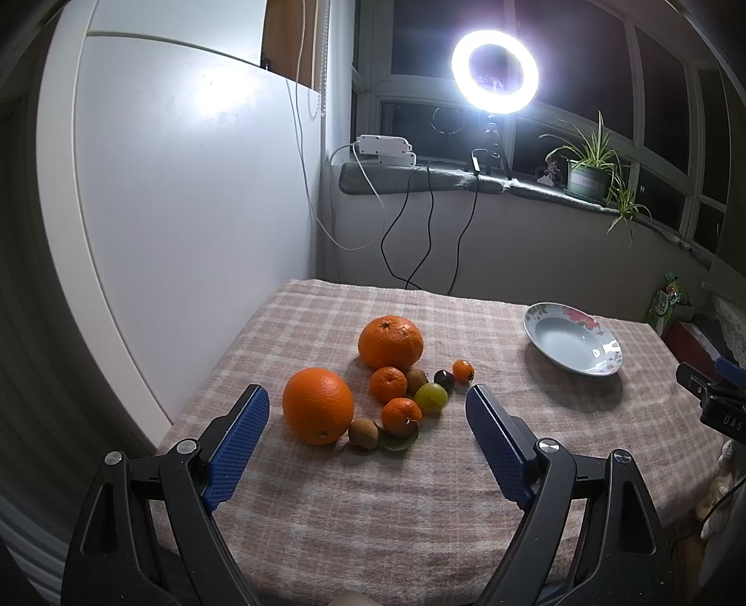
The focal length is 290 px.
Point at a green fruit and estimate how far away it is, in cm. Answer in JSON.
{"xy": [431, 396], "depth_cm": 26.5}
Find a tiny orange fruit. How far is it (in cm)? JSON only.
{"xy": [400, 415], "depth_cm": 23.8}
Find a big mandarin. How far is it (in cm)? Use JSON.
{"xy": [317, 400], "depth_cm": 21.8}
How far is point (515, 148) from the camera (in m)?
1.11
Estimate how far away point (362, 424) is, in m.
0.24
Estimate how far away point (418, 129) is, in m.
1.20
